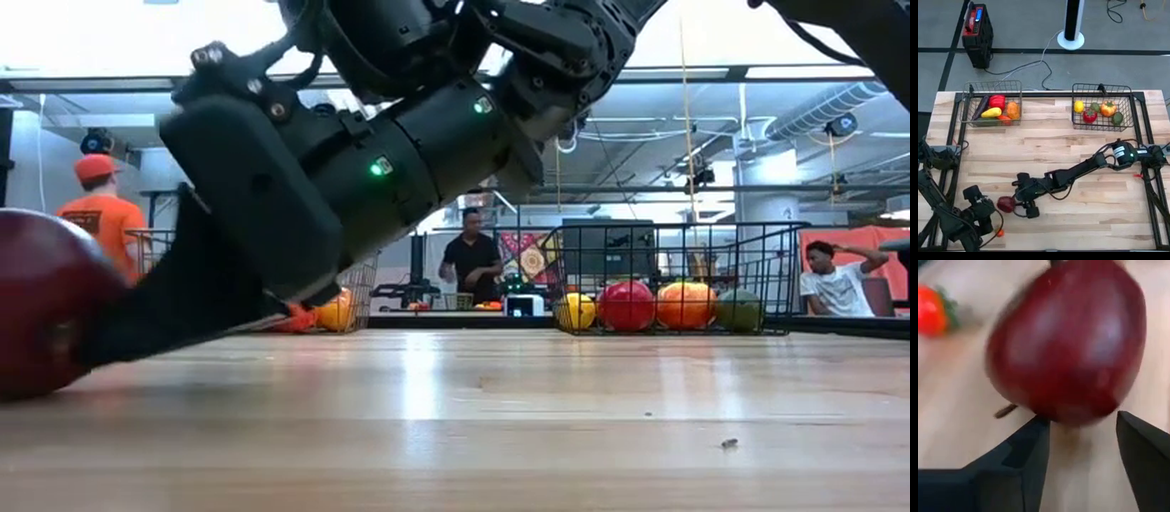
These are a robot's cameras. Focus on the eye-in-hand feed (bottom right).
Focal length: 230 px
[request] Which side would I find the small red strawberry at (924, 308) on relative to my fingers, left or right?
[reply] From what I can see, left.
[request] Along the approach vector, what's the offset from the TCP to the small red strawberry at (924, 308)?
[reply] 5.6 cm along the approach axis.
